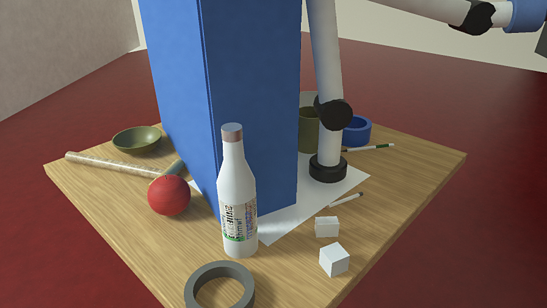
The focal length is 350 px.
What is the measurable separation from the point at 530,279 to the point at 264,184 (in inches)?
59.77

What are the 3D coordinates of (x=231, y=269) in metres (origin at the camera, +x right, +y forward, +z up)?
(-0.066, 0.538, -0.178)

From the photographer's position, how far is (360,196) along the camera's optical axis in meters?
0.725

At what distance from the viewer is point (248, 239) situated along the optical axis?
56.7 cm

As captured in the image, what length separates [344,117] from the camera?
0.691m

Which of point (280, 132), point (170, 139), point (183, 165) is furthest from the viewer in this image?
point (170, 139)

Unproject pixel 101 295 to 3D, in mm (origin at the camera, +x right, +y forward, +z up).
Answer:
(-733, 1474, -600)

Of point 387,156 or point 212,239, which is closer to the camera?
point 212,239

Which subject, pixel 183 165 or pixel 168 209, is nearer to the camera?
pixel 168 209

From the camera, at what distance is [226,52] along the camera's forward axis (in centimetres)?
49.3

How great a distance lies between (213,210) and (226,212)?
15.3 centimetres

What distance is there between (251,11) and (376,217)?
43.5cm

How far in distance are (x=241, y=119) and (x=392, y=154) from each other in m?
0.473

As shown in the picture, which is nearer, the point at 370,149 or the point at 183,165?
the point at 183,165

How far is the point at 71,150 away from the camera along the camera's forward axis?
2.550m

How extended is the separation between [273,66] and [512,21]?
517mm

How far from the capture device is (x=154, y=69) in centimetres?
87.8

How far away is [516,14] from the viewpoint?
0.682 metres

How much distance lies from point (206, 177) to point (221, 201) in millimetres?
144

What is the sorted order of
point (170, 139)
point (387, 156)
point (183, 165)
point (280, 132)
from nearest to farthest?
point (280, 132) < point (183, 165) < point (387, 156) < point (170, 139)

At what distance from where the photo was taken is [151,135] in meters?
0.935

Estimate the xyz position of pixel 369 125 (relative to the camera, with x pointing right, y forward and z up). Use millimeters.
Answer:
(250, 904, 74)

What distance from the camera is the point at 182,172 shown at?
811 millimetres
